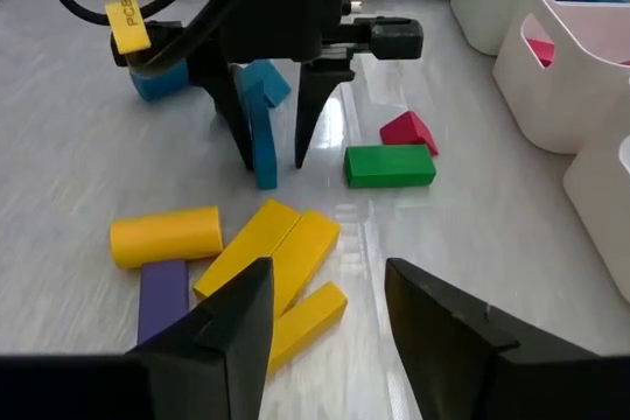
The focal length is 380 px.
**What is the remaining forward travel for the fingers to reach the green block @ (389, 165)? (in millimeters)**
166 millimeters forward.

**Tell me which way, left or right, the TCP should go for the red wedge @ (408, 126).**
Right, that's it.

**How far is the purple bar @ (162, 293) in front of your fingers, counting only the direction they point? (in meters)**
About 0.081 meters, forward only.

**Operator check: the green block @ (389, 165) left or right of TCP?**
Right, that's it.

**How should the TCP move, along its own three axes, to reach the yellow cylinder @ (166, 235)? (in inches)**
It's 3.2 inches left, 1.3 inches down and 3.9 inches forward in the gripper's frame.

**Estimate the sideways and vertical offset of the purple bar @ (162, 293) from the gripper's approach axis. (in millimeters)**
The alignment correction needed for the purple bar @ (162, 293) in gripper coordinates is 82 millimeters left and 60 millimeters down.

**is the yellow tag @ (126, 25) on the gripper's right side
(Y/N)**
N

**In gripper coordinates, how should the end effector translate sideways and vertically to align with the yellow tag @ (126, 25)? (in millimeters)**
Aligning the claw with the yellow tag @ (126, 25) in the tool frame takes 88 millimeters left and 75 millimeters up.

